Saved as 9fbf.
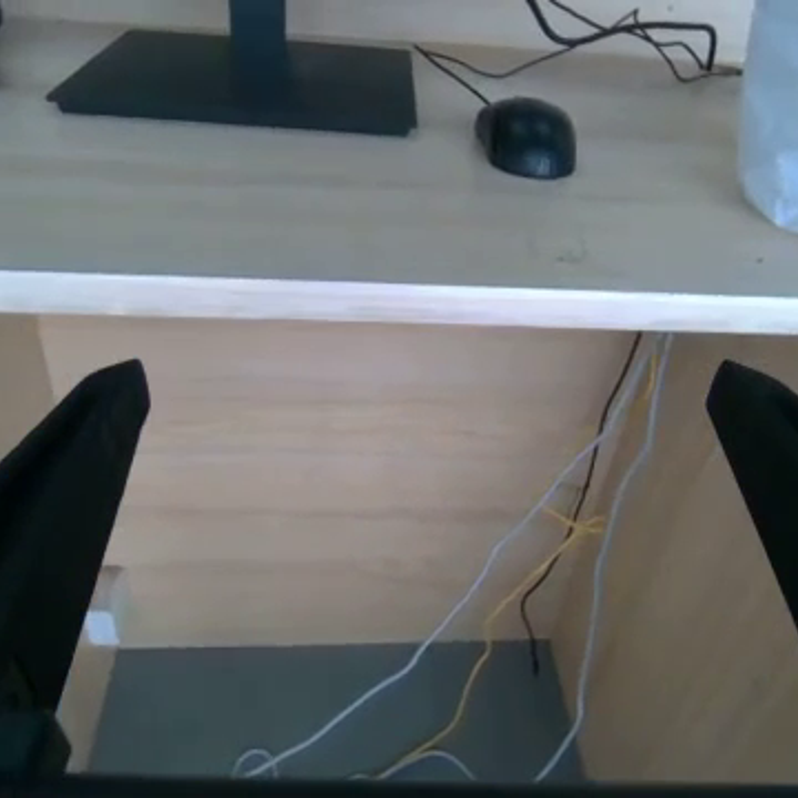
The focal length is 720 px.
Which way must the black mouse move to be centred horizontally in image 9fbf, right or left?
left
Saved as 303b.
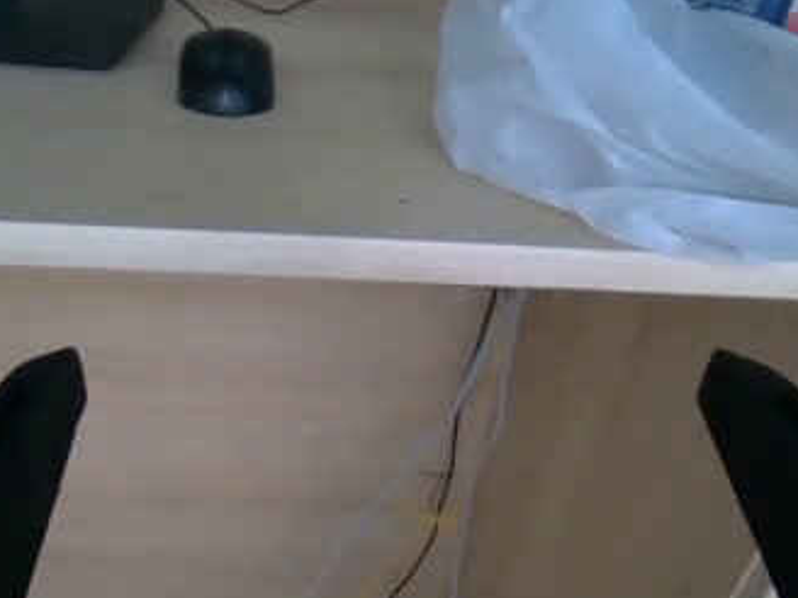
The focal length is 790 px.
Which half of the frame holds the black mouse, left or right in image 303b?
left
